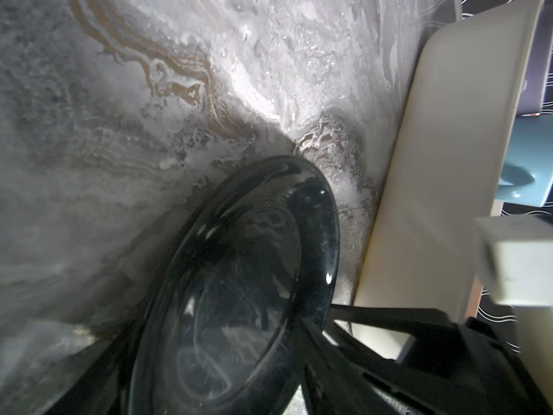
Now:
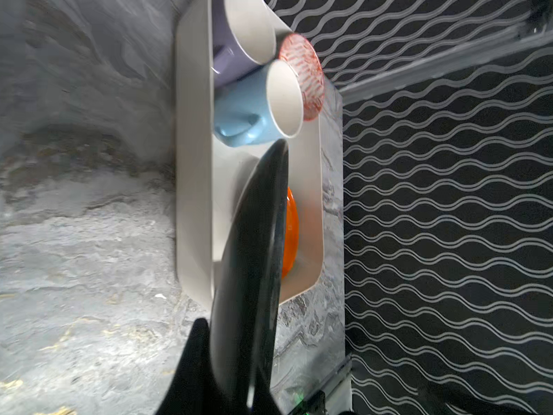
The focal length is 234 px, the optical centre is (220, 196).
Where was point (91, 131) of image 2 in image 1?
[356, 128]
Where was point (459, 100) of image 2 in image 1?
out of view
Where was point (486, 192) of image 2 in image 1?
out of view
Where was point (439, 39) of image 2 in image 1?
out of view
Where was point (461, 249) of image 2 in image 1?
out of view
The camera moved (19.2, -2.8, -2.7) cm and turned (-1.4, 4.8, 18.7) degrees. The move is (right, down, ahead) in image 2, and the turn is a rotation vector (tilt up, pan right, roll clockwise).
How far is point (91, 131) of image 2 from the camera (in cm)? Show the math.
Same point in image 1: (356, 128)
Lens distortion: small
With the camera's turn undone = (356, 128) rotated by (1.4, -4.8, -18.7) degrees = (304, 89)
Disparity in x = 304 - 91 = 213 px
Pixels from centre = 304 - 220 = 84 px
Depth = (focal length * move right - pixels from centre * move ahead) / disparity = (234 * 19.2 - 84 * (-2.7)) / 213 = (4492.8 - (-226.8)) / 213 = 4719.6 / 213 = 22.2 cm
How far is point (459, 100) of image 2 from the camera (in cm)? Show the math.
Same point in image 1: out of view, so can't triangulate
Depth: about 57.4 cm
